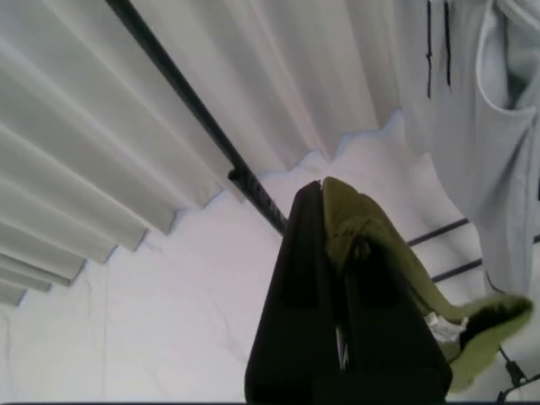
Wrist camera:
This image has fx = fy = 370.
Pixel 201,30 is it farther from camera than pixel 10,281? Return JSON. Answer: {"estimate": false}
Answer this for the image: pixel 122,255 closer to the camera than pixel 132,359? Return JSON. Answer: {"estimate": false}
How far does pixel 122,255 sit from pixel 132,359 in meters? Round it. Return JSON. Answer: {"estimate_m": 0.5}
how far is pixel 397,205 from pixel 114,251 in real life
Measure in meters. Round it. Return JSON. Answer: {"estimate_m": 1.3}
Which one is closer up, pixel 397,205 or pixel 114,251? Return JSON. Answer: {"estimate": "pixel 397,205"}
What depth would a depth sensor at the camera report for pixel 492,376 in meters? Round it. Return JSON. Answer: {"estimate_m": 0.9}
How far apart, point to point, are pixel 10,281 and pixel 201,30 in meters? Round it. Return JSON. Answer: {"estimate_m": 1.4}
